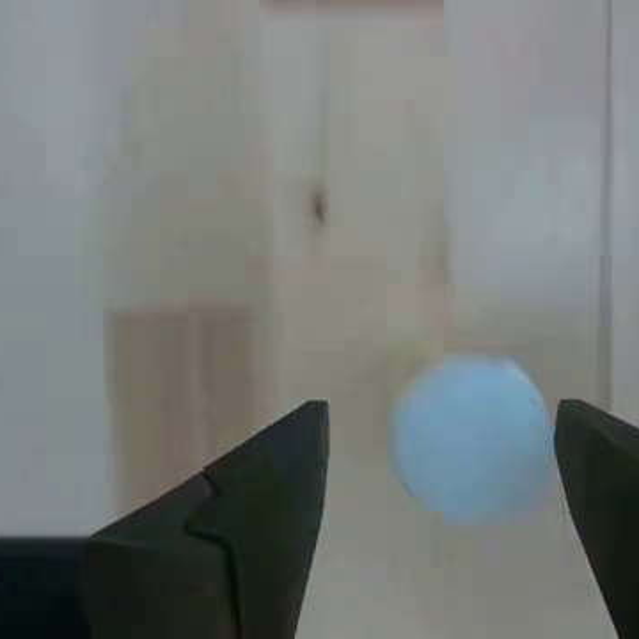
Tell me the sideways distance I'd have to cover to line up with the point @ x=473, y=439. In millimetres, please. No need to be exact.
right: 4
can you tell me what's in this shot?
a pale blue, round, ball-like object sits on a light wooden surface between two dark gripper jaws.
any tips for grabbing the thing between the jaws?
center it, then close gently so it doesn't roll away
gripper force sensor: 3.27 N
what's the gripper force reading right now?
3.27 N
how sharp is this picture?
it's quite blurry, with soft edges and little fine detail.
